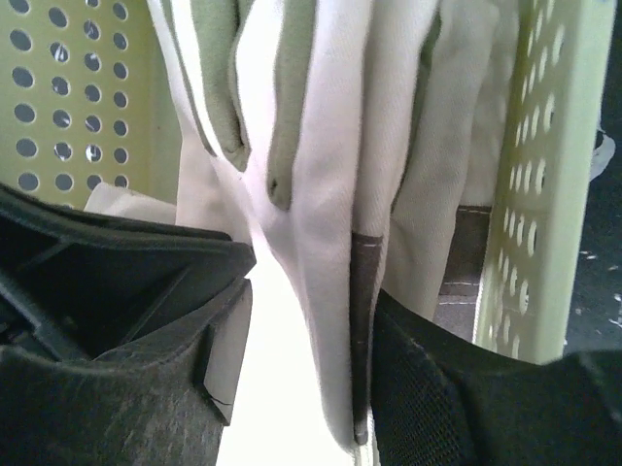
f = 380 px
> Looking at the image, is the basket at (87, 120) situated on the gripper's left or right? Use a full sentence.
From the hand's current position, the basket at (87, 120) is to the left.
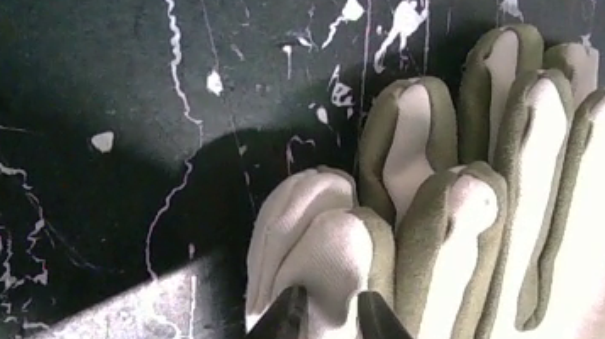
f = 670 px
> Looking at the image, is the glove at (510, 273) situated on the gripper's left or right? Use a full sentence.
From the hand's current position, the glove at (510, 273) is to the right.
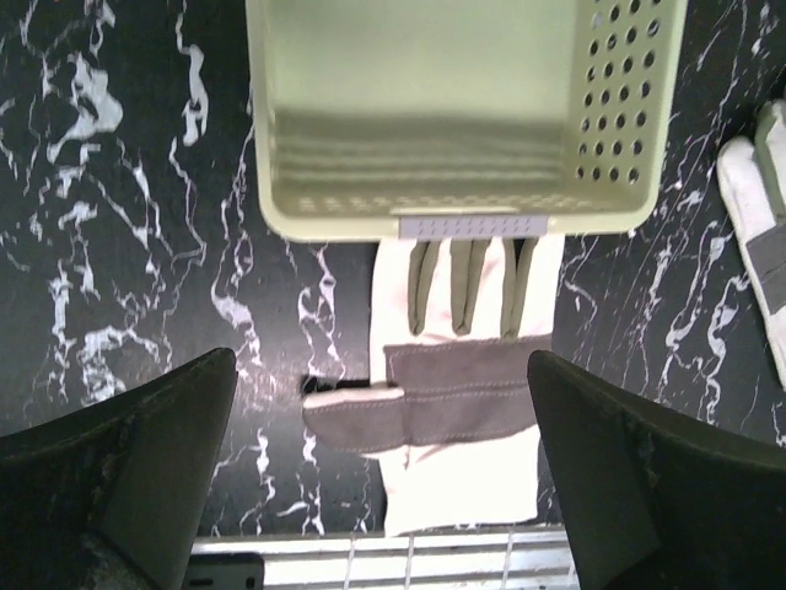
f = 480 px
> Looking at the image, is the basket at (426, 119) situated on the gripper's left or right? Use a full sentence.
From the hand's current position, the basket at (426, 119) is to the right.
